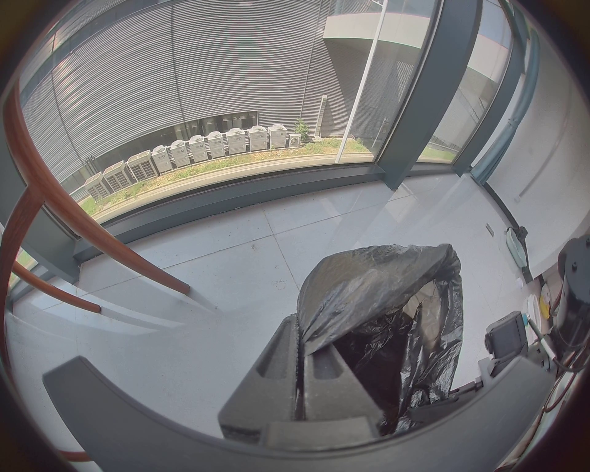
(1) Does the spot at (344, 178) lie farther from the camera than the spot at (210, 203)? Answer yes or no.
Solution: yes
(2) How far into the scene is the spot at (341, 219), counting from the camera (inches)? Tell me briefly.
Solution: 22.2in.
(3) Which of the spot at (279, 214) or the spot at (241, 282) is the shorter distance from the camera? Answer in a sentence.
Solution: It looks like the spot at (241, 282) is nearer.
